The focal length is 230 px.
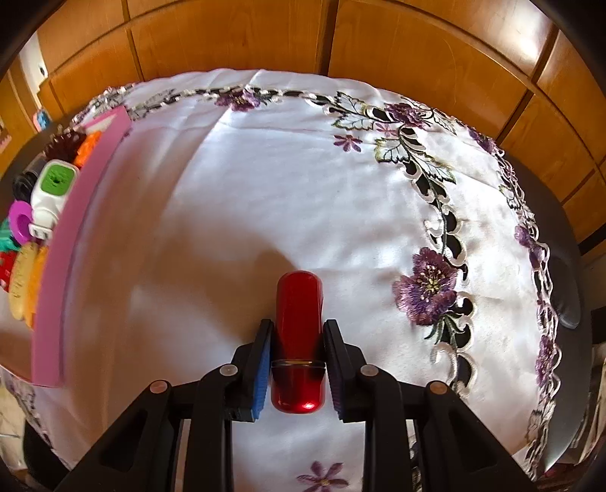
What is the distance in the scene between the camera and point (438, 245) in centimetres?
16.2

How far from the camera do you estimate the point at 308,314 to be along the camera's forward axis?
11.4 centimetres

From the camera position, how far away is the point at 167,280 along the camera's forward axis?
0.133m

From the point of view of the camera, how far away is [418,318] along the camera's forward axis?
0.448ft

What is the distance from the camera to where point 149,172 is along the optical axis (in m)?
0.167

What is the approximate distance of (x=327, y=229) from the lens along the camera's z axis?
15.9 cm

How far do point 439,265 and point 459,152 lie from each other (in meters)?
0.185

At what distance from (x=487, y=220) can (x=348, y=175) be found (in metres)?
0.158

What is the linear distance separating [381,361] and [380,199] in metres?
0.123

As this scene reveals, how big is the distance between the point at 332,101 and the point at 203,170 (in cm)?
17.9

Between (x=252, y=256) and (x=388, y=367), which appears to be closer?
(x=388, y=367)

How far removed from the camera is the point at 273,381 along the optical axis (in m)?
0.103

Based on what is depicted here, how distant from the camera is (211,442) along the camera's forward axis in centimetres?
4.6

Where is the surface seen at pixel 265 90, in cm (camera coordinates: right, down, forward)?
(-4.1, -22.2, 23.3)

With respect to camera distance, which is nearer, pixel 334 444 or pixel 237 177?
pixel 334 444

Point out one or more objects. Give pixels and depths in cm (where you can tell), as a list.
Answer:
- white cloth (265, 181): 17.1 cm
- pink tray (57, 257)
- red tube (299, 333): 10.9 cm

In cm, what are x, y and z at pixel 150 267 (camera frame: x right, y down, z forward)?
(-10.0, 0.2, 13.5)

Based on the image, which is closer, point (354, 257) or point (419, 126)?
point (354, 257)
